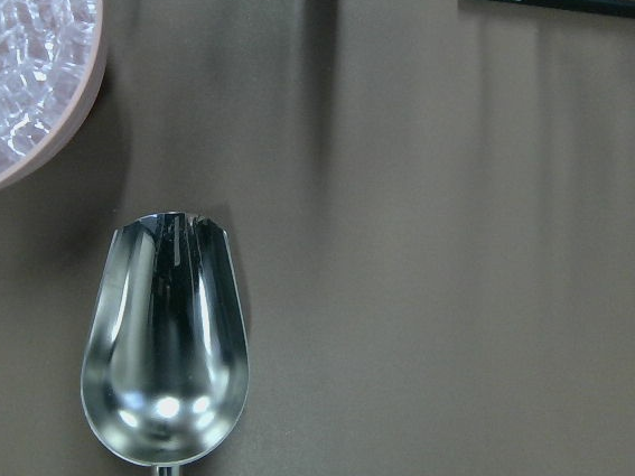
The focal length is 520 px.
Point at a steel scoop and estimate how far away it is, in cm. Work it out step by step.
Position in the image: (166, 370)
Opposite edges: (92, 327), (247, 358)
Size in the image = √((247 - 92)² + (358 - 327)²) = 158 px
True size ≈ 9.5 cm
Distance = focal length × true size / size in the image = 520 × 9.5 / 158 = 31.3 cm
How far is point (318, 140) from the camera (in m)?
0.351
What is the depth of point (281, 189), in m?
0.348
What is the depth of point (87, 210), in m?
0.342
